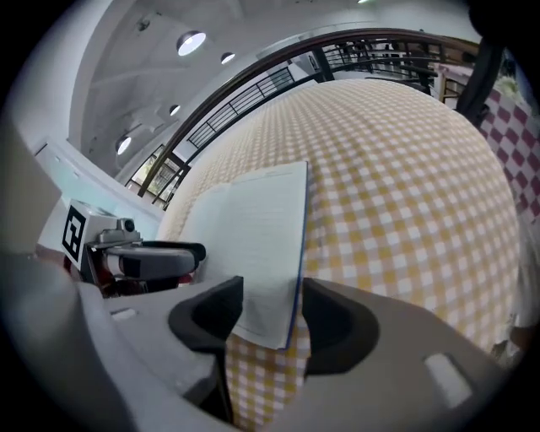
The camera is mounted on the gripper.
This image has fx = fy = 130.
What's the camera's distance to the spot at pixel column 222, row 166? In millimetres, please. Just the number. Answer: 342
As seen in the photo, which lies farther from the camera: the spot at pixel column 238, row 329 or the spot at pixel column 179, row 233? Answer: spot at pixel column 179, row 233
How far is the spot at pixel column 164, row 143 from me, looking through this camera? In millimetres, please. Just the number. Answer: 4803
Estimate the camera's range to the spot at pixel column 302, row 229. In millimetres, please. Just the number. Answer: 123
